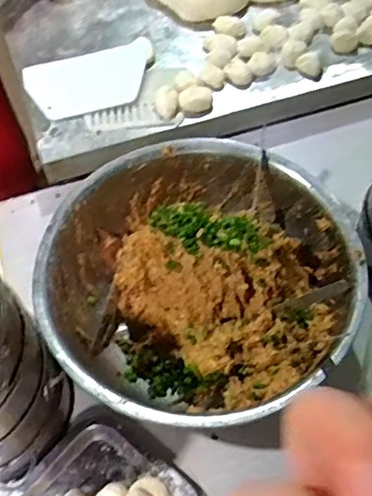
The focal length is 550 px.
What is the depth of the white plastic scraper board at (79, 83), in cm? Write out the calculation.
Edge pixels: (24, 88), (153, 54)
Actual size ≈ 20.9 cm
Size in the image = √((153 − 24)² + (88 − 54)²) = 133 px
Depth = focal length × actual size / size in the image = 550 × 20.9 / 133 = 86.4 cm
